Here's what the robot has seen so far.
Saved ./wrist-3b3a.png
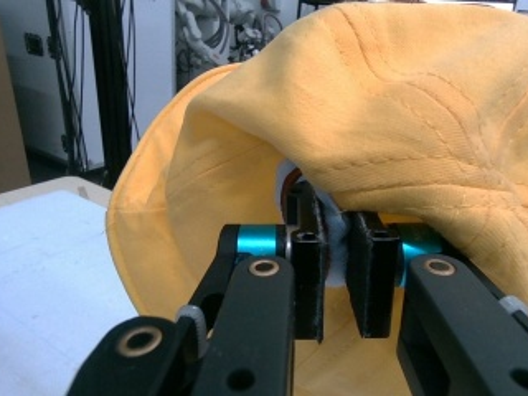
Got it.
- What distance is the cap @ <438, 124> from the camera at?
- 8.4 centimeters
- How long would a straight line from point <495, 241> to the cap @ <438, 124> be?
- 3.0 centimeters
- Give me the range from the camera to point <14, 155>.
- 174.4 centimeters
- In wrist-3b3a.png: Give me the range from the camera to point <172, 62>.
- 236.5 centimeters
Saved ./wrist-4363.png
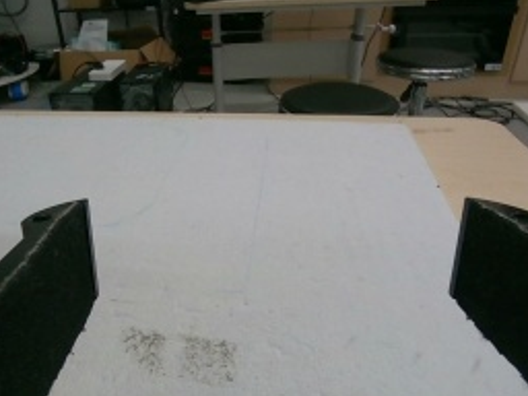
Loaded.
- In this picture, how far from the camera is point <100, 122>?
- 43.8 centimeters
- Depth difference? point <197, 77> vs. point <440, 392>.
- 274.1 centimeters
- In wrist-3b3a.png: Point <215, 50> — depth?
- 274.9 centimeters
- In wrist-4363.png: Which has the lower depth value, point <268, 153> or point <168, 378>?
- point <168, 378>
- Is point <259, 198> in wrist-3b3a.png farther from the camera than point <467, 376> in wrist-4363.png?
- no
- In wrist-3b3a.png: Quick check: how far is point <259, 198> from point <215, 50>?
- 286.9 centimeters
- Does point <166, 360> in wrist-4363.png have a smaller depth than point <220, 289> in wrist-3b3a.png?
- no
